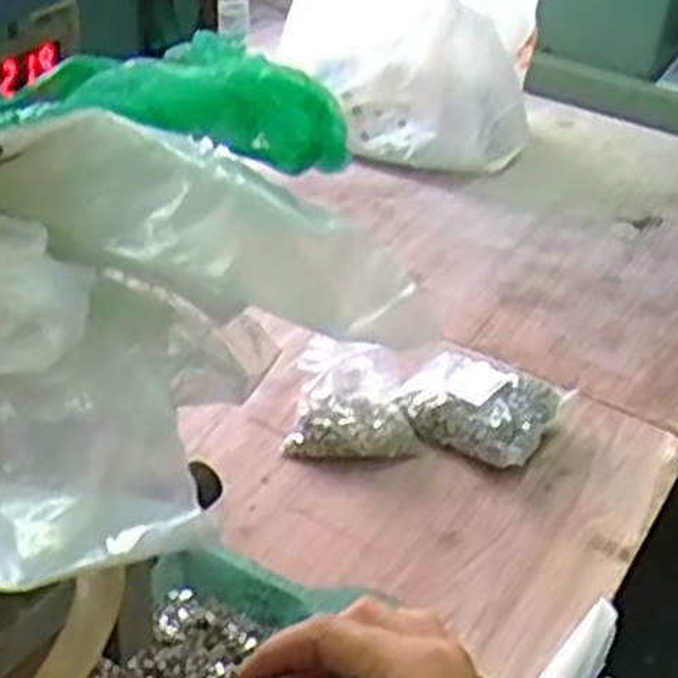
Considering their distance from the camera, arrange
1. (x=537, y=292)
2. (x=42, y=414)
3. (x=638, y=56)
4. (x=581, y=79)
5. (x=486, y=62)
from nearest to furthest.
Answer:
(x=42, y=414) → (x=537, y=292) → (x=486, y=62) → (x=638, y=56) → (x=581, y=79)

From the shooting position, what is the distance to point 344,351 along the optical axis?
663 millimetres

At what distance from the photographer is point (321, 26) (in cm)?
97.5

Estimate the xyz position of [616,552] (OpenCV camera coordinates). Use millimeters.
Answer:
(165, 127, 640)

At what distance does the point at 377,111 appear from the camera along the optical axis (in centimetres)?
98.5

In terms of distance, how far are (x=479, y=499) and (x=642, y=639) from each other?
1.041 m

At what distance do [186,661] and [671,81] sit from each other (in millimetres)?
850

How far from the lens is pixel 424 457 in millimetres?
690

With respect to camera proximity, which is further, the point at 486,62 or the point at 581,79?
the point at 581,79

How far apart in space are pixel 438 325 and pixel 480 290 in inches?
2.53

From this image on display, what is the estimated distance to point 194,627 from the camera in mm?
479

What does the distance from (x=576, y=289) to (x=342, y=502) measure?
31.8 cm

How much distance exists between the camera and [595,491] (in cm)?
67.6

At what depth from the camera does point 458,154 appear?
986mm

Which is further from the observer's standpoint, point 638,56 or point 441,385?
point 638,56

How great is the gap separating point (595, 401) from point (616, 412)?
0.68 inches

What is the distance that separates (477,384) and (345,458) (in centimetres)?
9.8

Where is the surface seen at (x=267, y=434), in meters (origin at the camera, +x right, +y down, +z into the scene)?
(-0.046, 0.062, 0.691)

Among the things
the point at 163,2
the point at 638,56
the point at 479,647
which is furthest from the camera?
the point at 638,56

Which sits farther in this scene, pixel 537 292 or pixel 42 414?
pixel 537 292

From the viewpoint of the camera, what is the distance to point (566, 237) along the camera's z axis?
0.920 metres

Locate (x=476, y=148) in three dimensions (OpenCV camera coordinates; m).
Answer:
(0.126, -0.175, 0.985)

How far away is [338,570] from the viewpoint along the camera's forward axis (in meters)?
0.611
